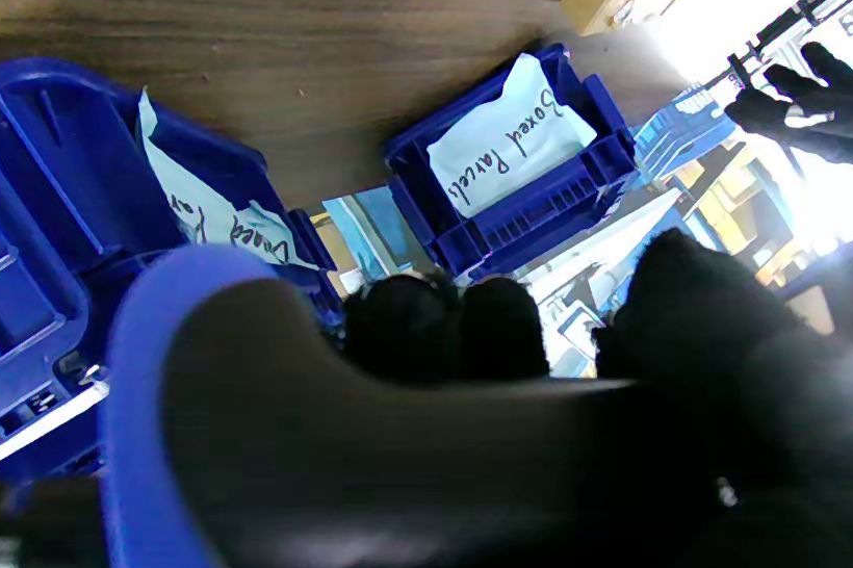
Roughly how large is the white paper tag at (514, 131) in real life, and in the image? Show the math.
True size: about 12.3 cm
Endpoints: (444, 188), (555, 99)
Size in pixels = sqrt((555 - 444)^2 + (188 - 99)^2) = 142 px
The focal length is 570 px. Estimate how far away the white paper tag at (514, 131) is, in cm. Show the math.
Distance from the camera = focal length * true size / size in pixels = 570 * 12.3 / 142 = 49.4 cm
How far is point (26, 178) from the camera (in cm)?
20.3
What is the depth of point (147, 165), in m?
0.245
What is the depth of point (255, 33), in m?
0.311
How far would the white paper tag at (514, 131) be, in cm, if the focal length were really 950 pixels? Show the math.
Distance from the camera = focal length * true size / size in pixels = 950 * 12.3 / 142 = 82.3 cm
